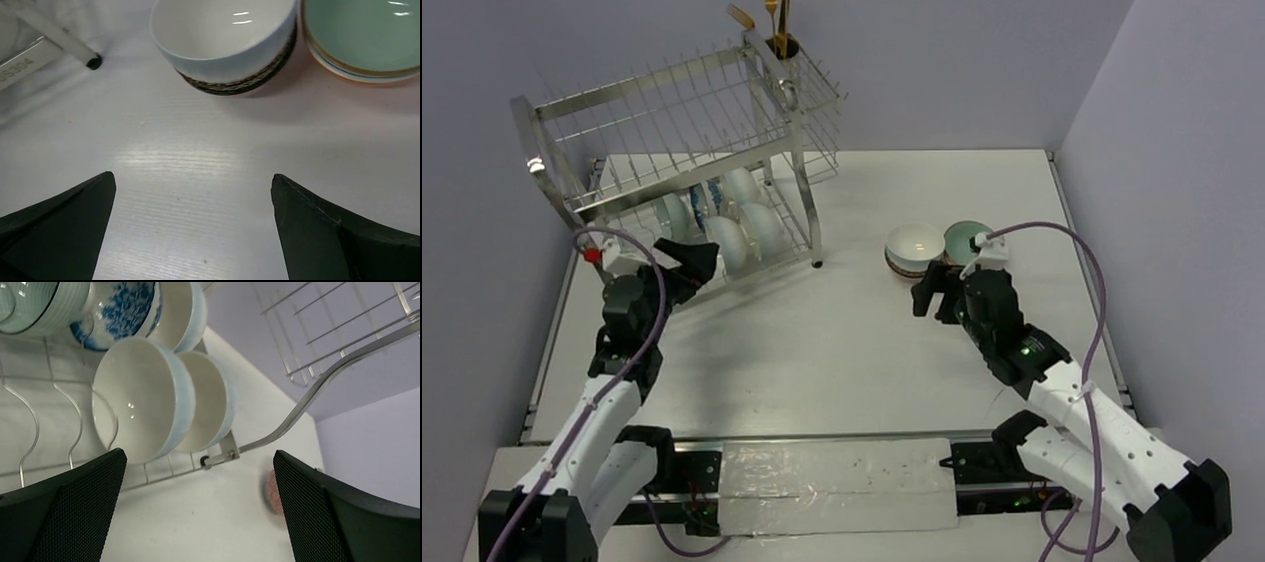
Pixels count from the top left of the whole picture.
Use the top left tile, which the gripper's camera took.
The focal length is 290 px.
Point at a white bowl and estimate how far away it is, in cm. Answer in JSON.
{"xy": [225, 22], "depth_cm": 25.9}
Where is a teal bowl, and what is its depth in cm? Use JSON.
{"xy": [369, 17], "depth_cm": 28.6}
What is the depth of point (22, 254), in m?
0.075
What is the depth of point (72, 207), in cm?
10.2
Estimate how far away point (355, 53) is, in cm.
28.3
